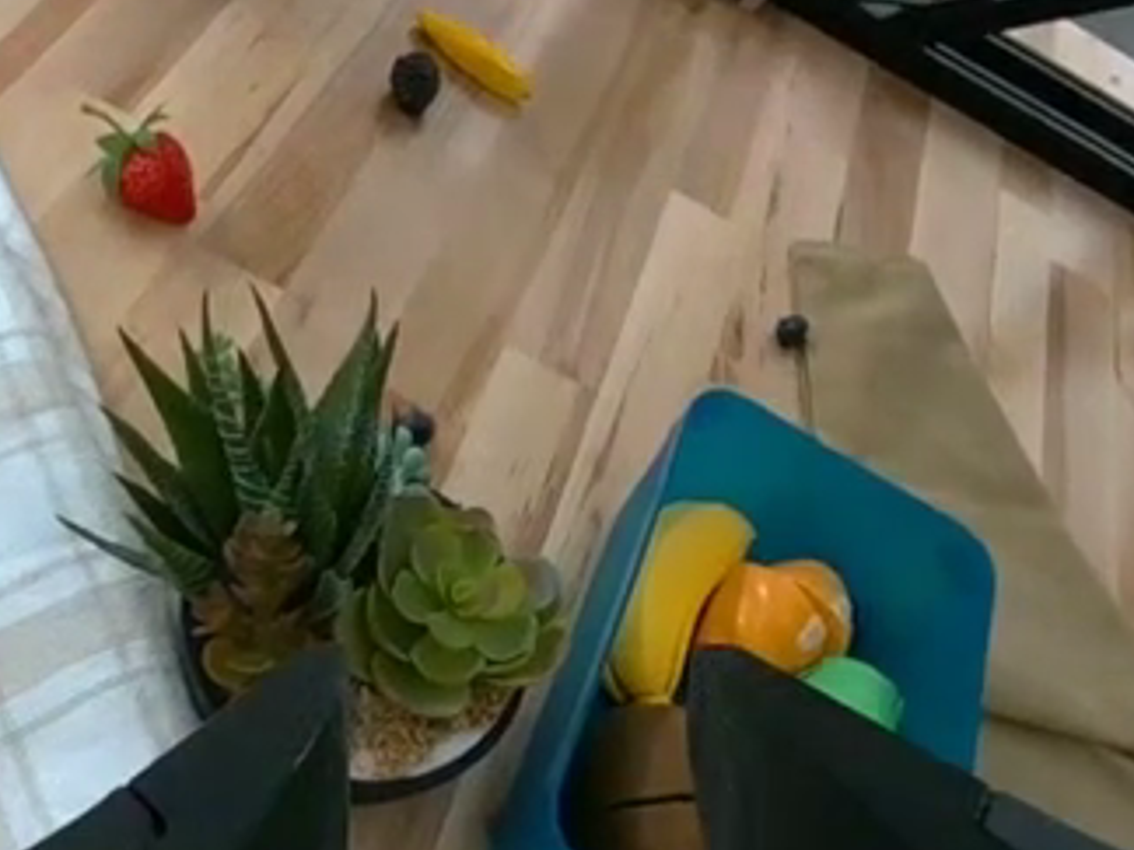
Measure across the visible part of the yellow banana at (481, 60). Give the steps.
Actual size ≈ 6.5 cm
Edges: (421, 12), (527, 97)
Size in pixels = sqrt((527 - 421)^2 + (97 - 12)^2) = 136 px
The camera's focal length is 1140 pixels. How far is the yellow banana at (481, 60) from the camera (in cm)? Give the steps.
Distance from the camera = focal length * actual size / size in pixels = 1140 * 6.5 / 136 = 54.5 cm
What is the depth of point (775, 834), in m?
0.085
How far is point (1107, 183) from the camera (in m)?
0.704
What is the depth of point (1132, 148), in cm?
71.0
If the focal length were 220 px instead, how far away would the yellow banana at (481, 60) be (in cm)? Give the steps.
Distance from the camera = focal length * actual size / size in pixels = 220 * 6.5 / 136 = 10.5 cm
